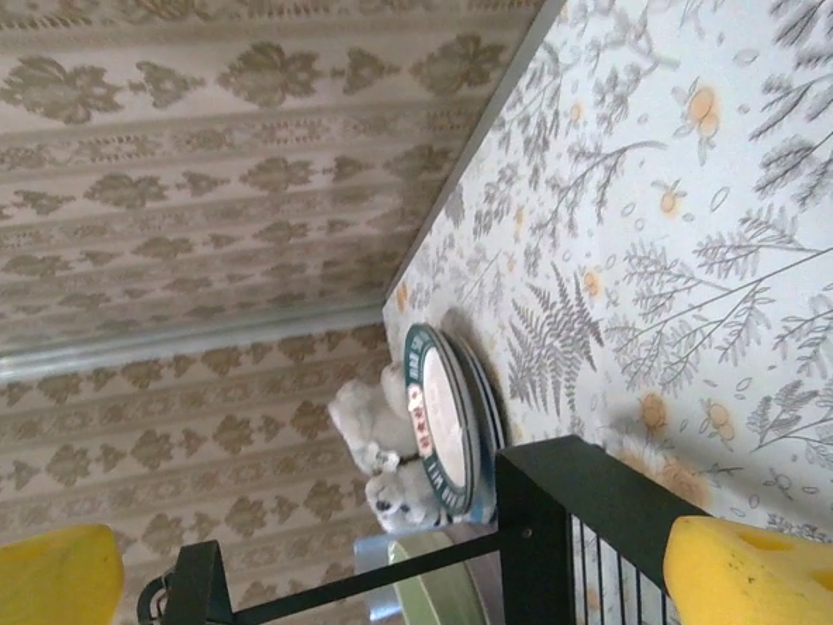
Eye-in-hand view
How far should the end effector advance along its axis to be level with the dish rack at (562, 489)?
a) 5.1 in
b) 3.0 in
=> a
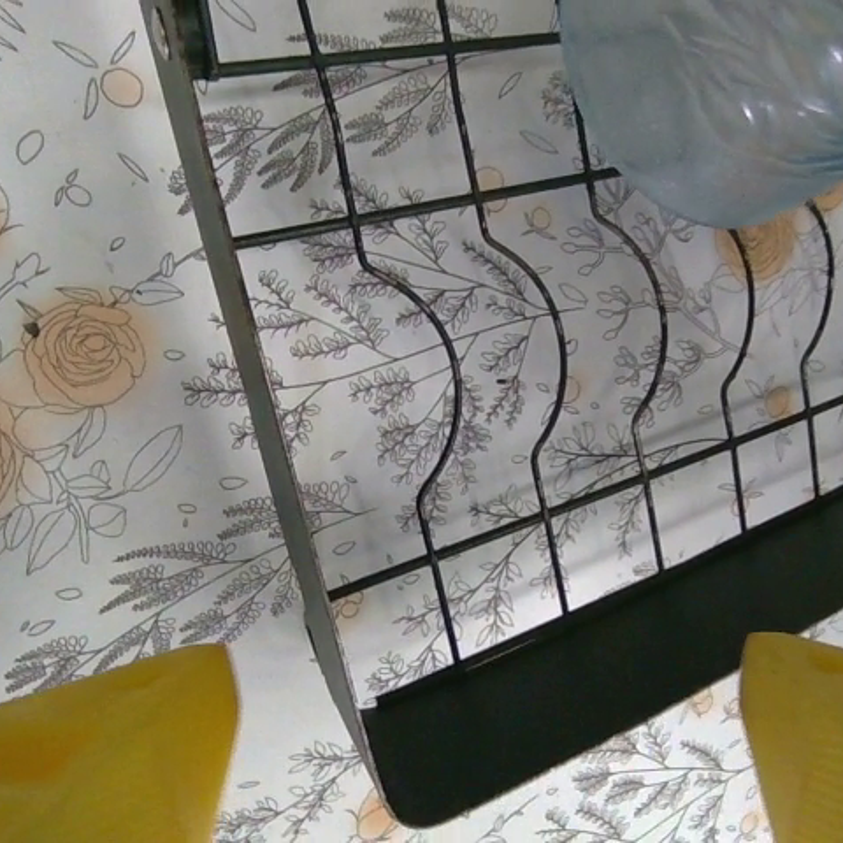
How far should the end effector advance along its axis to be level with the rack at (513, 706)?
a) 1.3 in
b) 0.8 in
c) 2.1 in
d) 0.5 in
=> c
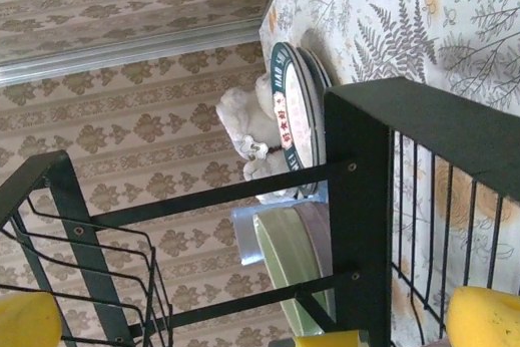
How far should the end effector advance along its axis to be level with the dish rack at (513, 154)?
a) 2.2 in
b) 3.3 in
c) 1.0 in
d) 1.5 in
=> a
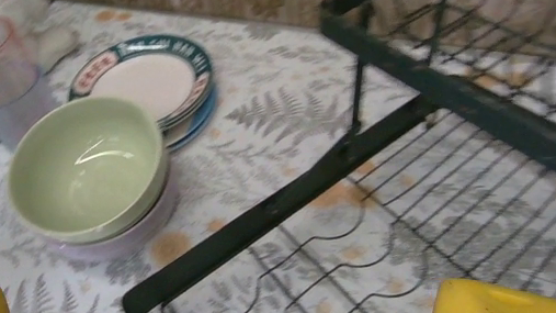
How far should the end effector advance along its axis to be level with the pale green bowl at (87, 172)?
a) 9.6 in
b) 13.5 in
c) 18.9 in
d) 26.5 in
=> b
